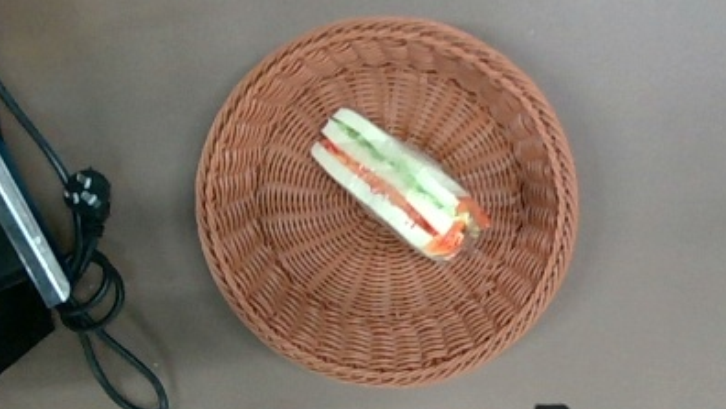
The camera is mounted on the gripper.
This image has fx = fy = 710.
Seen from the camera, the basket lies at a depth of 606mm.
The breadth of the basket is about 292mm.
